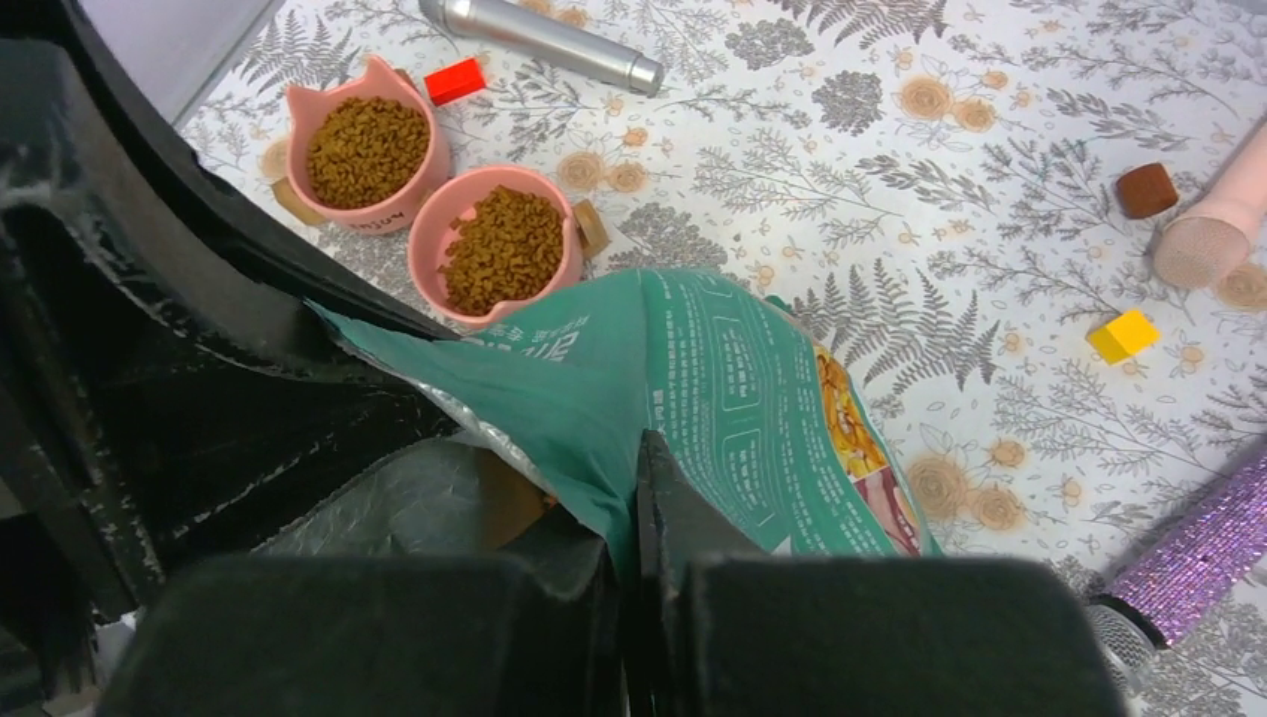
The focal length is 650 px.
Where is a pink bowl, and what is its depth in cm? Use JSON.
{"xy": [450, 205], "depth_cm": 50.2}
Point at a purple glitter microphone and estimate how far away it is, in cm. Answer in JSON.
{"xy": [1149, 608], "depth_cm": 37.0}
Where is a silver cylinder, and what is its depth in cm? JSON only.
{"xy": [595, 48], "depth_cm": 54.4}
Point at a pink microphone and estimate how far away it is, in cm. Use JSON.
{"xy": [1212, 232], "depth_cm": 42.4}
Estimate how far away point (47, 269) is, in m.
0.07
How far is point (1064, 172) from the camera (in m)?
0.49
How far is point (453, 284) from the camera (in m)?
0.49
